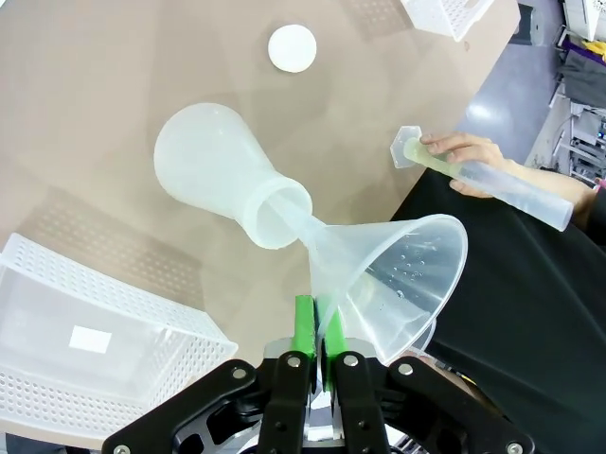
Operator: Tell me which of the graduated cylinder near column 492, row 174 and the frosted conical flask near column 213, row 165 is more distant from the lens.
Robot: graduated cylinder
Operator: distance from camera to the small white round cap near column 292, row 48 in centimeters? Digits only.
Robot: 33.3
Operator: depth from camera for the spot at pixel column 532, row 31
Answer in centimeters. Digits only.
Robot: 148.5
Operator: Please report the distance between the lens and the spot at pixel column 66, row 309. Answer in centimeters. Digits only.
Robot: 31.3
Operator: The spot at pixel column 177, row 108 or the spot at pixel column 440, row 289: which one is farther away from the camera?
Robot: spot at pixel column 177, row 108
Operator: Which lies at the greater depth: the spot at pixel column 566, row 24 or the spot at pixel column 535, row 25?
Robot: spot at pixel column 566, row 24
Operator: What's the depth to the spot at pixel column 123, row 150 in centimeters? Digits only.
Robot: 29.0
